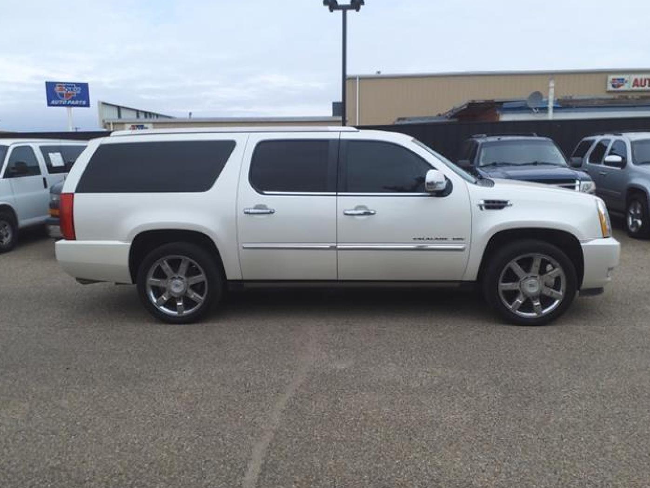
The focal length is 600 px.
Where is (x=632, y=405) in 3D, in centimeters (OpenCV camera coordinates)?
(191, 100, 373)

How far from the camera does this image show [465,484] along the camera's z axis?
294 cm

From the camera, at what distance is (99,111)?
33750 mm

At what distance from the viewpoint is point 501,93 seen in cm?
3151

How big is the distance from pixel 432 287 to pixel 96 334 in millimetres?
3133

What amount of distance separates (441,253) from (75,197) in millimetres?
3397

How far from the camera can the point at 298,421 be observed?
364 cm

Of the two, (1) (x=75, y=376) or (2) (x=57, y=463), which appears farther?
(1) (x=75, y=376)

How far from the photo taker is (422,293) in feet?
21.5

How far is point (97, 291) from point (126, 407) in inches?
142

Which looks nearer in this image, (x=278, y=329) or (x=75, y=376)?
(x=75, y=376)

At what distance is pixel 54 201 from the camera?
8906 mm

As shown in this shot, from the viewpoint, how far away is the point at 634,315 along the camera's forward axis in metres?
5.65

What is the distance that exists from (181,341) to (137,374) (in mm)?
741

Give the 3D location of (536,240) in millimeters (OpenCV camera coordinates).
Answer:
(1899, -36, 5390)

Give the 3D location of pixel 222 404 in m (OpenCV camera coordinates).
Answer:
(-0.67, 1.04, 3.90)

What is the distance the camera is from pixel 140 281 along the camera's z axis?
559cm

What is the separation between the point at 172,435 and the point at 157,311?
227cm

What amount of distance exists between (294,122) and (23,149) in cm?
1898

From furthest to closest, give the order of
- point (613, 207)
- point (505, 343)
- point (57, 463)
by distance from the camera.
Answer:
point (613, 207) > point (505, 343) > point (57, 463)

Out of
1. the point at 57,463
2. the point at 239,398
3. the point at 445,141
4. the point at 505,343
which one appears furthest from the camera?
the point at 445,141

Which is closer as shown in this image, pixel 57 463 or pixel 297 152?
pixel 57 463

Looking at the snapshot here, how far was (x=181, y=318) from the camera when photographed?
563 cm
